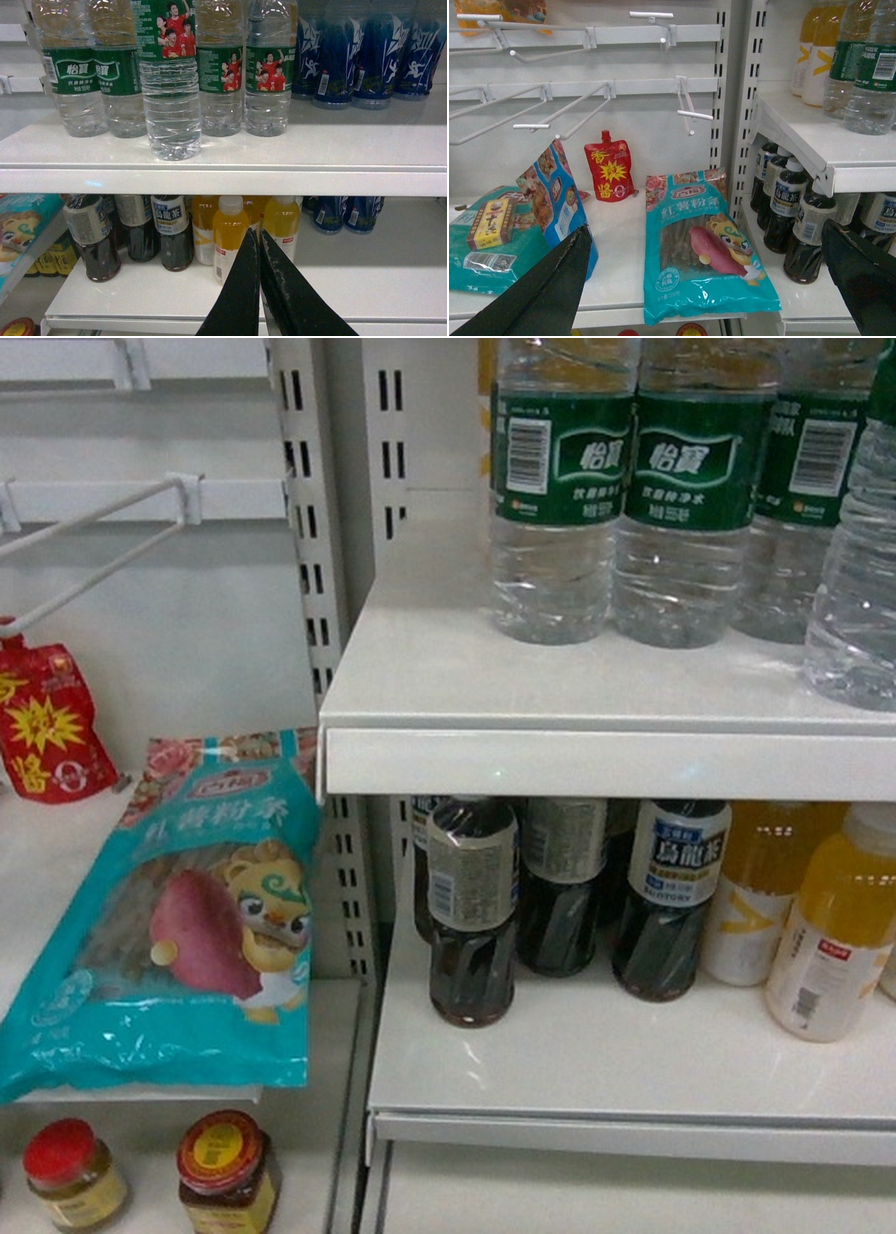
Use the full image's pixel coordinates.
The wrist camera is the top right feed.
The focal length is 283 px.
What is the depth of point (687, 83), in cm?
58.6
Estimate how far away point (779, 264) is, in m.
0.568
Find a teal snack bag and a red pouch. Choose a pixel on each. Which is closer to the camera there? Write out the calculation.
Teal snack bag: at (703, 246), depth ≈ 47.8 cm
Red pouch: at (612, 167), depth ≈ 64.3 cm
Comparison: 47.8 < 64.3
Answer: teal snack bag
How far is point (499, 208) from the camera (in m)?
0.521
